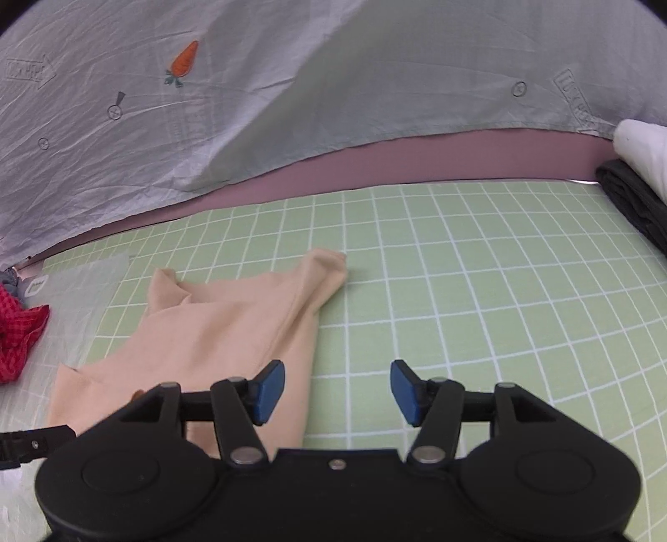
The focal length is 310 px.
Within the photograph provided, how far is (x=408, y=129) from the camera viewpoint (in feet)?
1.215

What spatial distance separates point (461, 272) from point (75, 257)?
0.651 m

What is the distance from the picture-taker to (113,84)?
0.273 meters

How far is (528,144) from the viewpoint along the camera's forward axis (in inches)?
14.43

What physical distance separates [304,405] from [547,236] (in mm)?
317

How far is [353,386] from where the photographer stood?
0.729ft

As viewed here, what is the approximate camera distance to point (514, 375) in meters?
0.205

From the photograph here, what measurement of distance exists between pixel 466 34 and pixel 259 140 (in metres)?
0.307

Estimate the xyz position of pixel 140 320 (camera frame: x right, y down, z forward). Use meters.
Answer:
(-0.227, 0.037, 0.298)

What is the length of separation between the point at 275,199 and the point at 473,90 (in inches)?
12.46

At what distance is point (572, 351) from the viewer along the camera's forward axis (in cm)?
20.6

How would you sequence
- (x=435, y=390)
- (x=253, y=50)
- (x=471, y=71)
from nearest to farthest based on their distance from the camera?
(x=435, y=390) → (x=253, y=50) → (x=471, y=71)

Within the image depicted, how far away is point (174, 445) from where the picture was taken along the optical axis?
0.053 m

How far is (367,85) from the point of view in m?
0.328

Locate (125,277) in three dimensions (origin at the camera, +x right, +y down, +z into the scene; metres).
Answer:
(-0.301, -0.016, 0.359)

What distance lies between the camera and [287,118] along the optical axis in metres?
0.351

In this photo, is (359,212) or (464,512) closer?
(464,512)

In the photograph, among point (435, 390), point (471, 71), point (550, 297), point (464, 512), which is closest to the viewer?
point (464, 512)

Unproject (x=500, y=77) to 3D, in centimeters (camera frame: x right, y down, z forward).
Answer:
(21.5, -28.4, 30.6)

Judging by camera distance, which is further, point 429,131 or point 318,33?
point 429,131

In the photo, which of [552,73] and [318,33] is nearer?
[318,33]

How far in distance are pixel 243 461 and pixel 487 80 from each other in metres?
0.459

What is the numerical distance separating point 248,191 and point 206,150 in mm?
87
